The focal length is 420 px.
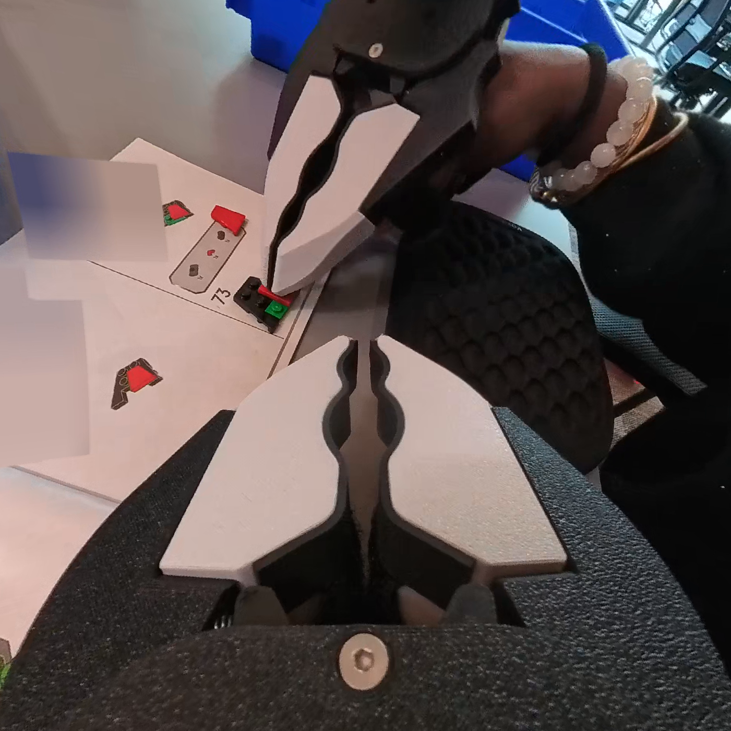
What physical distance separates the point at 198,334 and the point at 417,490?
137 mm

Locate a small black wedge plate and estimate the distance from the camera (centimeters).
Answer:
[264, 300], 19.5 centimeters

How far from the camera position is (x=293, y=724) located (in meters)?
0.044

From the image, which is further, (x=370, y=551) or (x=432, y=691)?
(x=370, y=551)

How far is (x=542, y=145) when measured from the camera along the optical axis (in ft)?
0.704

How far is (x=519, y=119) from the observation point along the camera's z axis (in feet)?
0.636

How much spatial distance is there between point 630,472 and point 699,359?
0.130 metres

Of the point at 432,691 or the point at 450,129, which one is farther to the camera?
the point at 450,129

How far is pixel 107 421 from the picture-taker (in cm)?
14.8

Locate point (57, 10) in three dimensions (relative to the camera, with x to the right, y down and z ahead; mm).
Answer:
(-208, -239, 286)

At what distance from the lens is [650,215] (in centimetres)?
22.9

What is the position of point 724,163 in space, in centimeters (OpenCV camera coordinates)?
(18.2, -10.2, 21.4)

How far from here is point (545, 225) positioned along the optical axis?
344 millimetres

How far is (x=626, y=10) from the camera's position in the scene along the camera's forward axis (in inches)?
163.39

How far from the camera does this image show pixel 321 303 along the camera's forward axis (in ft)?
0.703

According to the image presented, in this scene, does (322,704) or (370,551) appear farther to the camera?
(370,551)

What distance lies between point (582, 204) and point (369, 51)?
145mm

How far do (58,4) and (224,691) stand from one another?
0.420m
